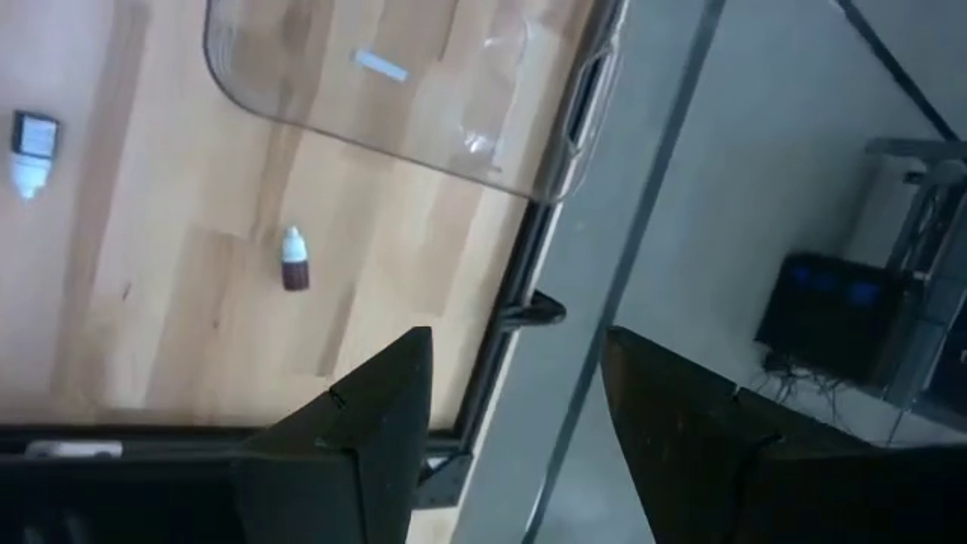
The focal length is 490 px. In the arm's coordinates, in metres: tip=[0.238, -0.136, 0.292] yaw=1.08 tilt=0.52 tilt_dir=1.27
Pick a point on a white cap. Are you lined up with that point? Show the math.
White cap: pixel (27, 166)
Spot straight below the gripper: (295, 200)
Offset right in the image ≈ -0.146 m
Offset up in the image ≈ 0.030 m
Image right, in the arm's axes = (cos(yaw), sin(yaw)) = (cos(1.08), sin(1.08)) = (0.471, 0.882)
Image up, in the arm's axes = (-sin(yaw), cos(yaw)) = (-0.882, 0.471)
Move = offset right × image right + offset up × image up = -0.146 × (0.471, 0.882) + 0.030 × (-0.882, 0.471) = (-0.095, -0.115) m
New position = tip + move = (0.238, -0.136) + (-0.095, -0.115) = (0.143, -0.251) m
Distance to move = √((-0.095)² + (-0.115)²) = 0.149 m
Lined up (within 0.02 m)? 0.149 ≥ 0.02, so no
